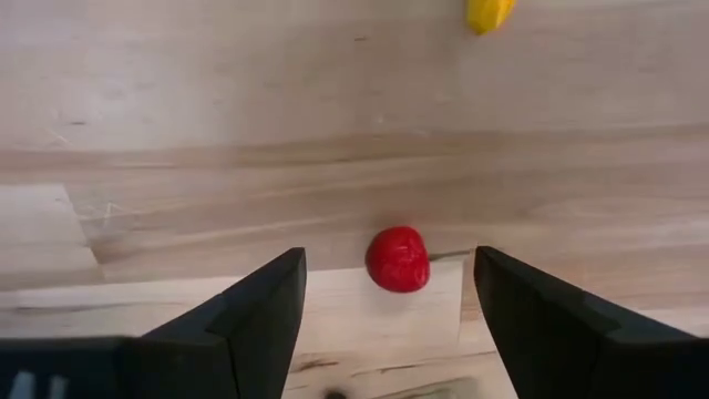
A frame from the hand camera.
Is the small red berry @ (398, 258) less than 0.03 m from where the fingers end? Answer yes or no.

yes

